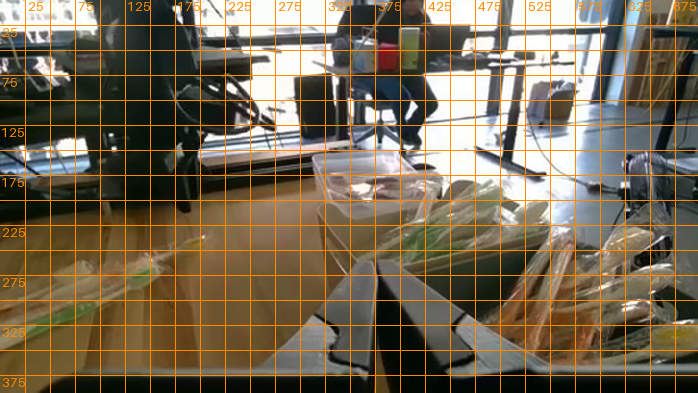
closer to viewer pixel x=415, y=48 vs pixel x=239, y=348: Pixel x=239, y=348.
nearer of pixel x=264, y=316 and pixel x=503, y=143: Pixel x=264, y=316.
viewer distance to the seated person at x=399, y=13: 9 ft.
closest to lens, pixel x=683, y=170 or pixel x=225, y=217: Pixel x=225, y=217.
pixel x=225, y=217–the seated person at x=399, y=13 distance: 8 ft.
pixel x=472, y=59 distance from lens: 8 ft.
